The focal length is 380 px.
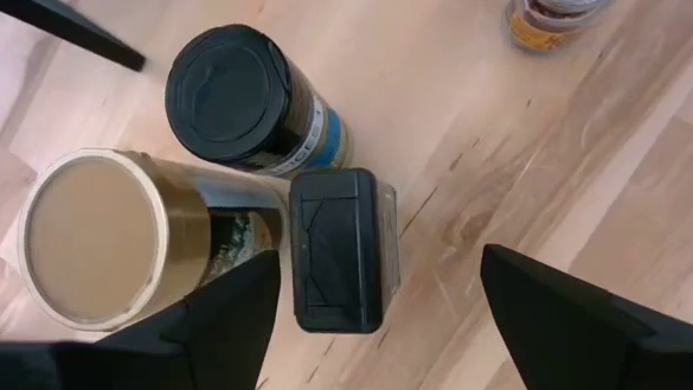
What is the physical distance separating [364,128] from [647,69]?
0.14m

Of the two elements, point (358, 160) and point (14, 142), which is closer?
point (358, 160)

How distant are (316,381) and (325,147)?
13.7 centimetres

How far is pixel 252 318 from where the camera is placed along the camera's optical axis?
93mm

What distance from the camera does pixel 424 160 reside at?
0.21 m

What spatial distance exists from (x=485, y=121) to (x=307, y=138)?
0.360ft

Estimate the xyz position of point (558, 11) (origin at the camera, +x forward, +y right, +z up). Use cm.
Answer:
(15.6, 8.6, 7.4)

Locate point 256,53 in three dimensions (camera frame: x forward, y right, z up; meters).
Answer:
(0.117, -0.028, 0.043)

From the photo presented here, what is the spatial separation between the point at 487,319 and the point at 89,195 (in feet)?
0.61

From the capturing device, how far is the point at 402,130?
0.698 ft

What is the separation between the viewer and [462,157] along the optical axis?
0.20 m

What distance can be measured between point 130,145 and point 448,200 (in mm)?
204

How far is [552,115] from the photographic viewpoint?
7.75 inches

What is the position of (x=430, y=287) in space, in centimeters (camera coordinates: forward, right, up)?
(20.6, 4.5, -5.0)

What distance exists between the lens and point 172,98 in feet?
0.41

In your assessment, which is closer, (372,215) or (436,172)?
(372,215)

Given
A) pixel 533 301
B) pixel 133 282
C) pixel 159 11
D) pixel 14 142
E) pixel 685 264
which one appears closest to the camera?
pixel 533 301

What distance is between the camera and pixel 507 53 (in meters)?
0.20

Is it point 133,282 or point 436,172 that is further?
point 436,172

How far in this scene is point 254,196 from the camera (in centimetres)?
18.4

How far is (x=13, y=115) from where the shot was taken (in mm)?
271

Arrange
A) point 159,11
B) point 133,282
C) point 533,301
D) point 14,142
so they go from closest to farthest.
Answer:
1. point 533,301
2. point 133,282
3. point 159,11
4. point 14,142
